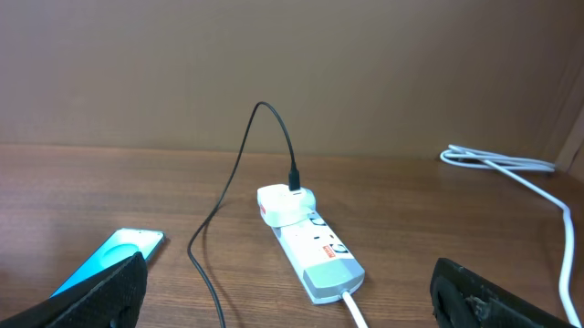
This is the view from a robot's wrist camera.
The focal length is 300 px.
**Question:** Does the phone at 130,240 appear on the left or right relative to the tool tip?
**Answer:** Easy: left.

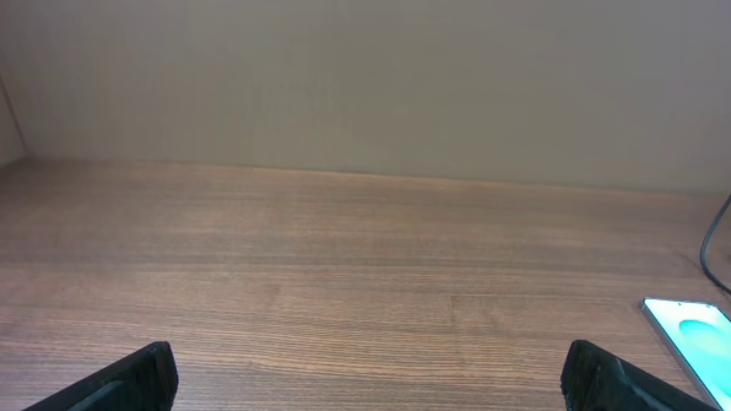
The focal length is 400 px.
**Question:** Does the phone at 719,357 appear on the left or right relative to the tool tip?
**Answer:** Easy: right.

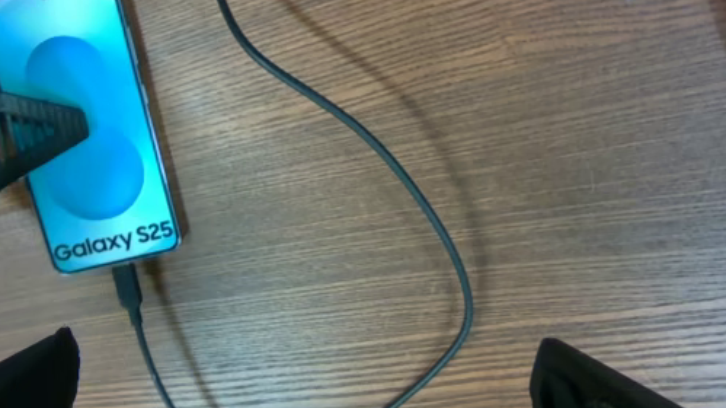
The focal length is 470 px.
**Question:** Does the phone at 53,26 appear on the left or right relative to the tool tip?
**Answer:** Easy: left.

